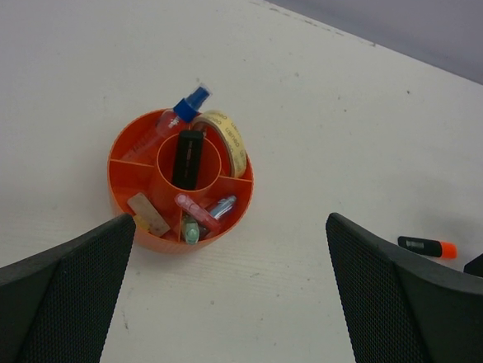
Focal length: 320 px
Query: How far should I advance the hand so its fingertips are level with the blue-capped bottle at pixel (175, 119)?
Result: approx. 18.9 centimetres
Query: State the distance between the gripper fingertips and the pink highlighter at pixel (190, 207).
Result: approx. 14.3 centimetres
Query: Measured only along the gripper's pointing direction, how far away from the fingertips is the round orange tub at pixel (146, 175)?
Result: approx. 14.3 centimetres
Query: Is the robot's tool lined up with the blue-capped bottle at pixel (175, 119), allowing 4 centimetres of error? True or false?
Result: false
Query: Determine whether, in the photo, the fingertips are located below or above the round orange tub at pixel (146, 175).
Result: below
